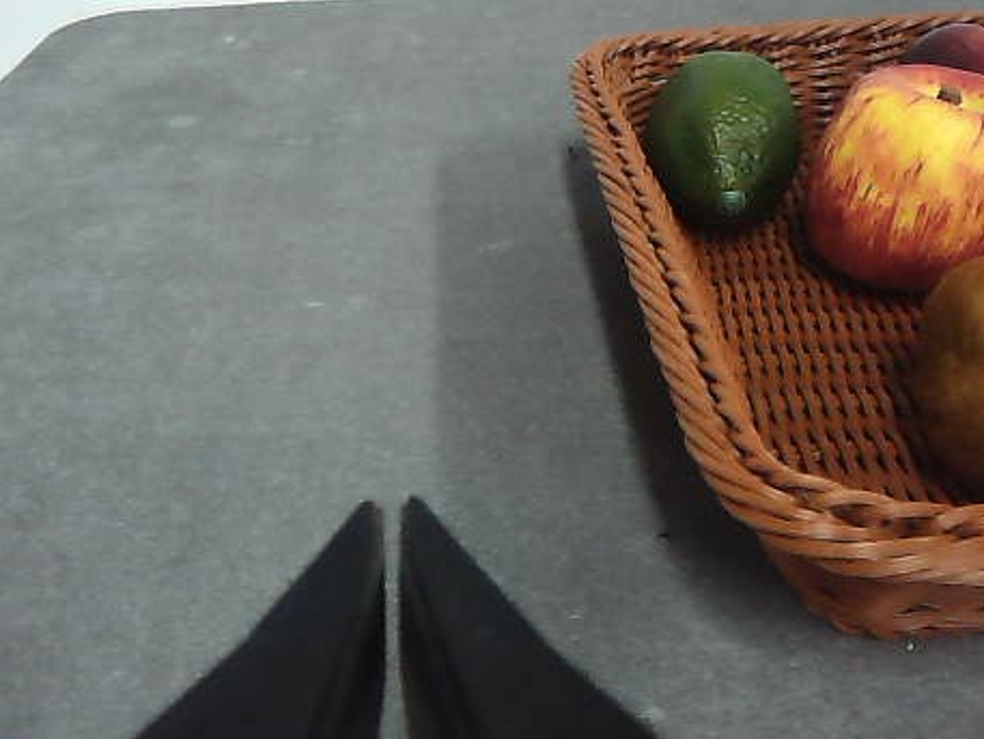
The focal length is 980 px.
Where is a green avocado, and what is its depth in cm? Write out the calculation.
Location: (722, 132)
Opposite edges: (689, 60), (764, 218)
Span in pixels = sqrt((764 - 689)**2 + (218 - 60)**2) = 175 px
Real span ~ 6.9 cm
Depth = focal length * real span / span in pixels = 980 * 6.9 / 175 = 38.6 cm
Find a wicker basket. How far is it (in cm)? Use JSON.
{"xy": [722, 423], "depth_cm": 21.8}
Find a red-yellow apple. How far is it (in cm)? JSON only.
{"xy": [929, 171], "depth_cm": 29.9}
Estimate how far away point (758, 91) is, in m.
0.361
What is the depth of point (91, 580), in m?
0.269
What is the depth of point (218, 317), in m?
0.373
